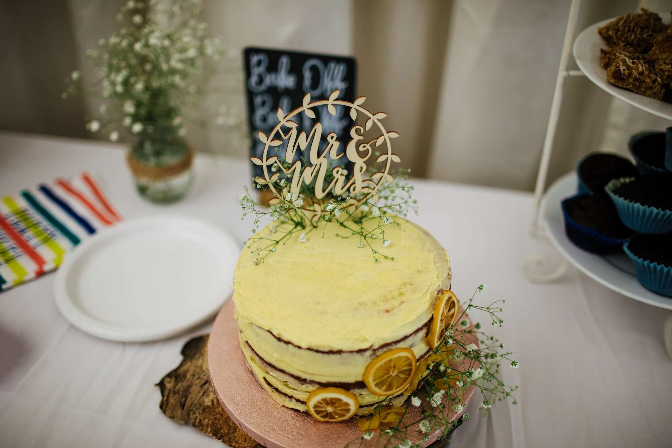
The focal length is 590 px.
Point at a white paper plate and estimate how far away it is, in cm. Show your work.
Location: (146, 279)
Edge pixels: (56, 300), (238, 255)
Size in the image = √((238 − 56)² + (300 − 255)²) = 187 px
Physical size ≈ 22.5 cm
Depth = focal length × physical size ÷ size in the image = 590 × 22.5 ÷ 187 = 71.0 cm
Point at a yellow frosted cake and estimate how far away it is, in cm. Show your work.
Location: (338, 311)
Edge pixels: (241, 343), (449, 274)
Size in the image = √((449 − 241)² + (343 − 274)²) = 219 px
Physical size ≈ 18.8 cm
Depth = focal length × physical size ÷ size in the image = 590 × 18.8 ÷ 219 = 50.6 cm
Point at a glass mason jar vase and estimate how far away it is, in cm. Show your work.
Location: (161, 165)
Edge pixels: (153, 126), (168, 202)
Size in the image = √((168 − 153)² + (202 − 126)²) = 77 px
Physical size ≈ 10.7 cm
Depth = focal length × physical size ÷ size in the image = 590 × 10.7 ÷ 77 = 82.0 cm
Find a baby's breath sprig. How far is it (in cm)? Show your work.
Location: (326, 214)
Edge pixels: (242, 218), (416, 210)
Size in the image = √((416 − 242)² + (218 − 210)²) = 174 px
Physical size ≈ 17.2 cm
Depth = focal length × physical size ÷ size in the image = 590 × 17.2 ÷ 174 = 58.3 cm
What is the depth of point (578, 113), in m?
0.903
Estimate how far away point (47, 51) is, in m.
1.030
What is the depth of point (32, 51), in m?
1.029
